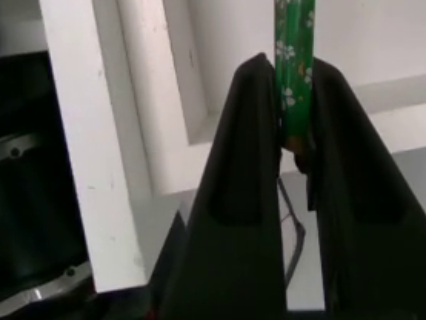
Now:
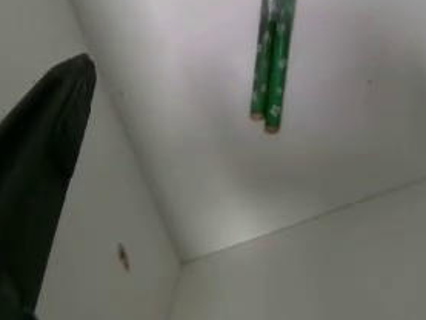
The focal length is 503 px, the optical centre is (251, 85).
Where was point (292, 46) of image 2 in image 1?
out of view
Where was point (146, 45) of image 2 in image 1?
out of view
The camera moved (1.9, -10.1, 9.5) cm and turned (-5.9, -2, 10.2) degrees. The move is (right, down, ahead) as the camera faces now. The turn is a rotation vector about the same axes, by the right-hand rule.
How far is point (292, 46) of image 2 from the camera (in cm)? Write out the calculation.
In image 1: out of view, so can't triangulate
Depth by eye: about 23.1 cm
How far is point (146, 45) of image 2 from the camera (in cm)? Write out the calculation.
In image 1: out of view, so can't triangulate
Depth by eye: about 23.7 cm
